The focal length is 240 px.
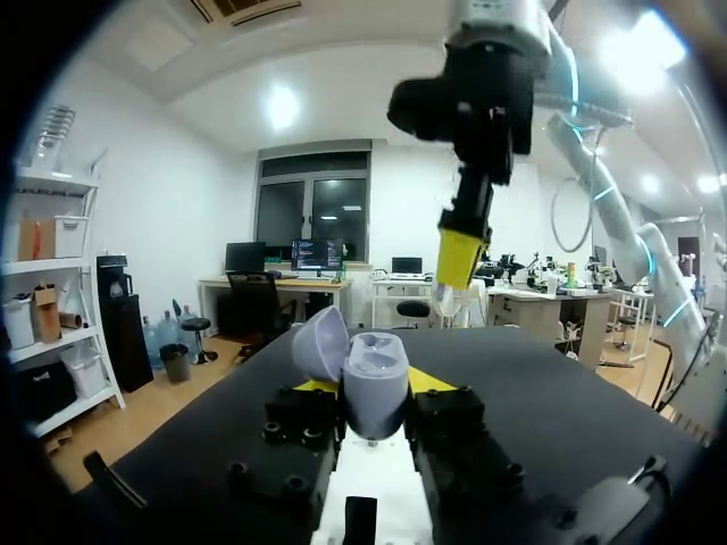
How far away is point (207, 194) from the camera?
2260mm

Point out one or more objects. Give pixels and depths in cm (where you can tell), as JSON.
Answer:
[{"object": "lid", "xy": [324, 346]}, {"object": "case", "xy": [374, 385], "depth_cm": 8.2}]

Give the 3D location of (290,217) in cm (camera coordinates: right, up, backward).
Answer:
(-116.7, 83.7, -310.8)

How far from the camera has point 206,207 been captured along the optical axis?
2272 millimetres

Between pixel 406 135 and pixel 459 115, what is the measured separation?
3.064 meters

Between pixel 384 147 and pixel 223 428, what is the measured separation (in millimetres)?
3268

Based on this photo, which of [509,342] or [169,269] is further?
[169,269]

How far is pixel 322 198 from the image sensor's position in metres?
3.055

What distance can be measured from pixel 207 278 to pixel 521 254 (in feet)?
12.737

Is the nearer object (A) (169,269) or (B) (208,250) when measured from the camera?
(A) (169,269)

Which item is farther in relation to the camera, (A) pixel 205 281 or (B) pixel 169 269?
(A) pixel 205 281

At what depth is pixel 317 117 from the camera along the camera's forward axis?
7.205 ft

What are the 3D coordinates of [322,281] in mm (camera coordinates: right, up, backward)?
(-534, -34, -2407)

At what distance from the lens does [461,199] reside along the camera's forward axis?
0.415ft

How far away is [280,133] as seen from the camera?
244.0 cm

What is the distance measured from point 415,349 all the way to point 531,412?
0.999 ft

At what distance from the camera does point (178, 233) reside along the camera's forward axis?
187.6cm

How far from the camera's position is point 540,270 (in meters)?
2.160
